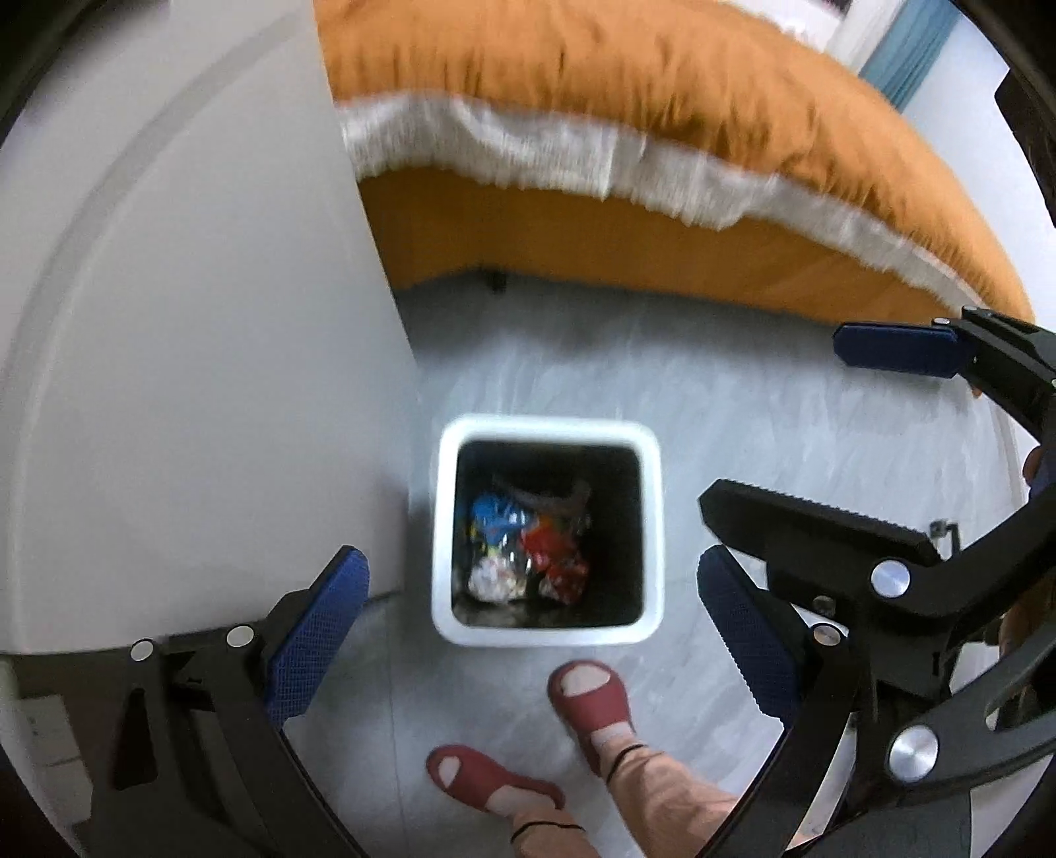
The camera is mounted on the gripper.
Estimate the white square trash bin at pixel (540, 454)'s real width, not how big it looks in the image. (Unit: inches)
8.3 inches
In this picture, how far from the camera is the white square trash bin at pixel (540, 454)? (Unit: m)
0.441 metres
